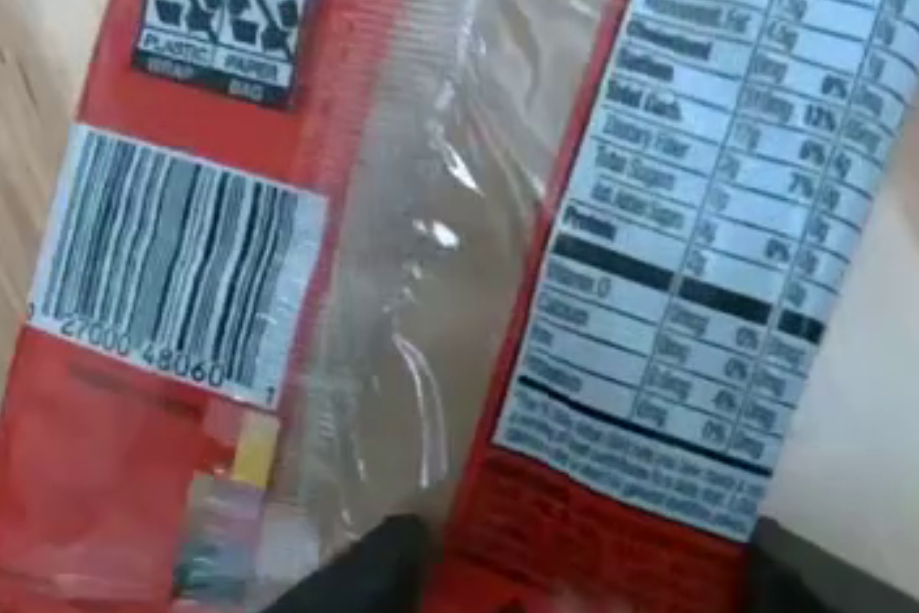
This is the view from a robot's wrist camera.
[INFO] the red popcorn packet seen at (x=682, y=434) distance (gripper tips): 3 cm.
